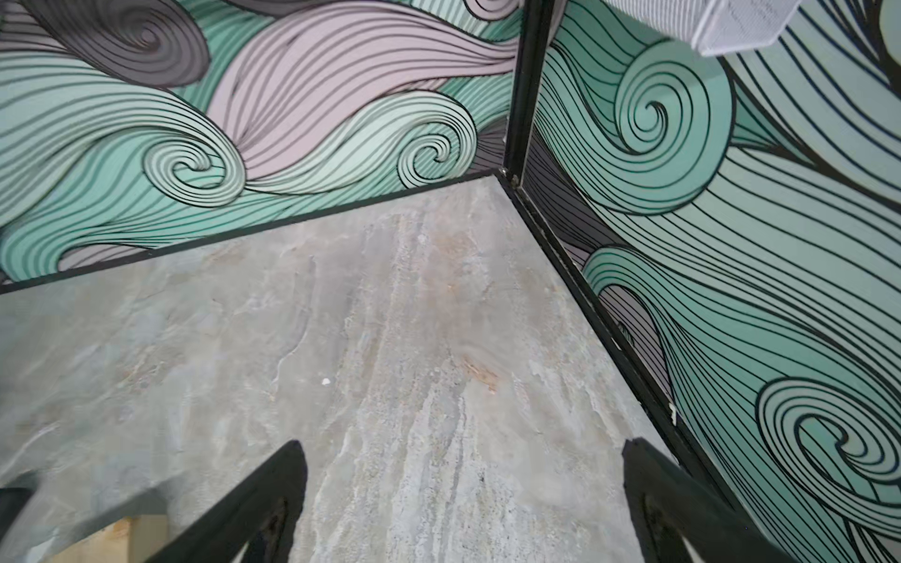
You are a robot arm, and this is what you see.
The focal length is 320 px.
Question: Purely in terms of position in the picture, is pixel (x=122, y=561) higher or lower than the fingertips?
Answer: Pixel (x=122, y=561) is lower in the picture.

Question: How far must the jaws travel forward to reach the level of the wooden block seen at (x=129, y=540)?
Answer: Roughly 70 mm ahead of the tips.

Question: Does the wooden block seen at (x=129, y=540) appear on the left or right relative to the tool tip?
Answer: Confirmed: left.

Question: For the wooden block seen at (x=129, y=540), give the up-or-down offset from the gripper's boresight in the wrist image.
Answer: A correction of 191 mm down.

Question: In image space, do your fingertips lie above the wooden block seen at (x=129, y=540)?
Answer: Yes.

